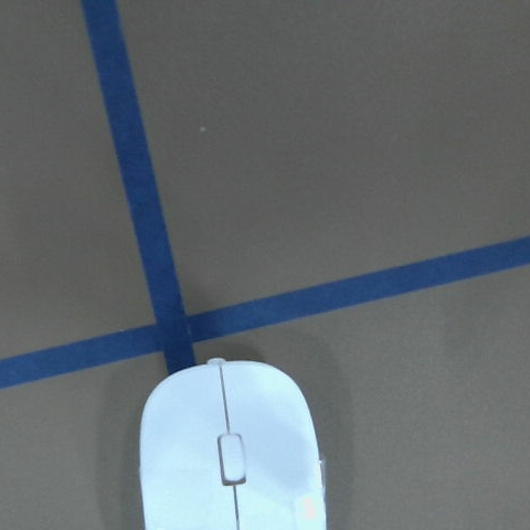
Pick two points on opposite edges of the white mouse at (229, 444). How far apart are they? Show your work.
Real span ≈ 5.4 cm
Edge pixels: (140, 444), (317, 444)
Span in the image = 317 - 140 = 177 px
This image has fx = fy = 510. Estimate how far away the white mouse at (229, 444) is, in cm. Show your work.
Depth = focal length · real span / span in the image = 510 · 5.4 / 177 = 15.6 cm
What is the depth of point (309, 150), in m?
0.165
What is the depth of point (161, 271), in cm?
16.9
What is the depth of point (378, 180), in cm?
16.9
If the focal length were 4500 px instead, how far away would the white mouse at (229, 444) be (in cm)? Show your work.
Depth = focal length · real span / span in the image = 4500 · 5.4 / 177 = 137.3 cm
